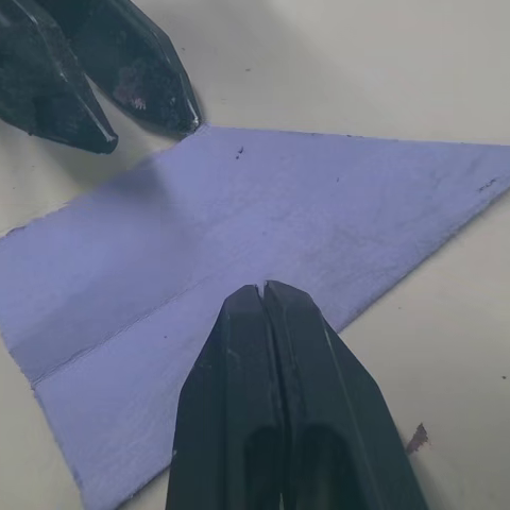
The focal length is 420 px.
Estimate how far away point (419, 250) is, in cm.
9.7
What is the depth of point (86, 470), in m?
0.086
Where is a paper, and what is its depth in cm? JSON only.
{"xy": [104, 292], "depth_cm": 10.9}
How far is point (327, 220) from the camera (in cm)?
10.7
